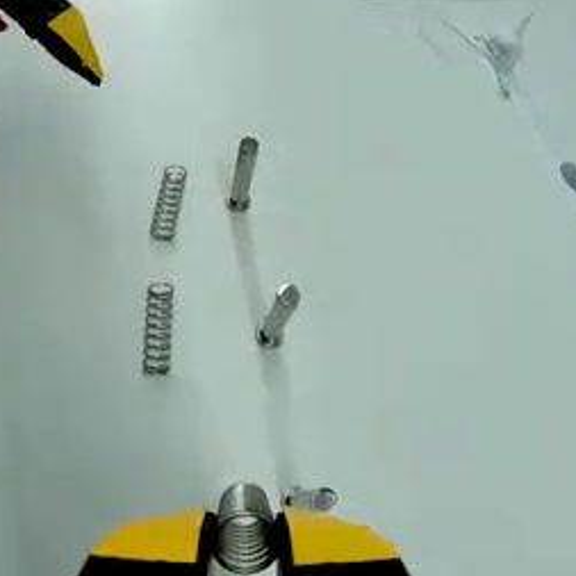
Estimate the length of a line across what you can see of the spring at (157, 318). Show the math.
Real size ≈ 5.3 cm
Endpoints: (157, 283), (157, 374)
Size in pixels = 374 - 283 = 91 px
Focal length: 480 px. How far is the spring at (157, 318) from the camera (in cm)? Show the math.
Distance from the camera = focal length · real size / size in pixels = 480 · 5.3 / 91 = 28.0 cm
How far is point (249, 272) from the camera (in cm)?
29.5
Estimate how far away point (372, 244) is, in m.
0.32
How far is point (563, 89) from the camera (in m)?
0.46
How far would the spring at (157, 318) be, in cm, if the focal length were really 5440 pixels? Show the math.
Distance from the camera = focal length · real size / size in pixels = 5440 · 5.3 / 91 = 316.8 cm
